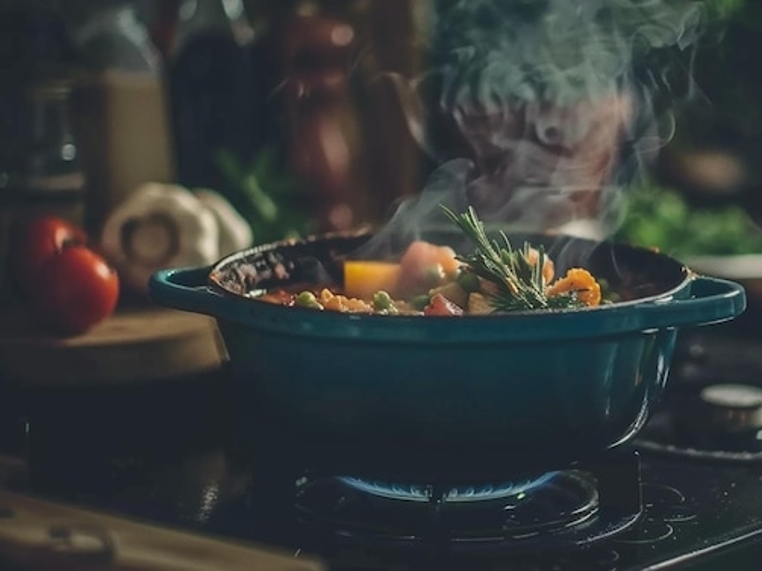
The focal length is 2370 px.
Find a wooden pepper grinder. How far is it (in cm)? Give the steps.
Location: (321, 115)
Endpoints: (309, 0), (337, 227)
Apparent size = sqrt((337 - 309)^2 + (227 - 0)^2) = 229 px
Actual size: about 19.0 cm
Distance from the camera = focal length * actual size / apparent size = 2370 * 19.0 / 229 = 196.6 cm
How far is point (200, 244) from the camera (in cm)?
169.6
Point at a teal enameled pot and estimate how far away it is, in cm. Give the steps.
Location: (450, 361)
Endpoints: (150, 293), (741, 311)
Apparent size = sqrt((741 - 150)^2 + (311 - 293)^2) = 591 px
Actual size: about 31.5 cm
Distance from the camera = focal length * actual size / apparent size = 2370 * 31.5 / 591 = 126.3 cm
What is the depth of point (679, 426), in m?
1.489
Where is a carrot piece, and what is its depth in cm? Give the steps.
Location: (577, 287)
Endpoints: (555, 282), (602, 291)
Apparent size = sqrt((602 - 555)^2 + (291 - 282)^2) = 48 px
Actual size: about 2.7 cm
Distance from the camera = focal length * actual size / apparent size = 2370 * 2.7 / 48 = 133.3 cm
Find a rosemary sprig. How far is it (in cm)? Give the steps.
Location: (506, 268)
Endpoints: (443, 209), (553, 308)
Apparent size = sqrt((553 - 443)^2 + (308 - 209)^2) = 148 px
Actual size: about 8.6 cm
Distance from the camera = focal length * actual size / apparent size = 2370 * 8.6 / 148 = 137.7 cm
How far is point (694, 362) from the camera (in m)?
1.672
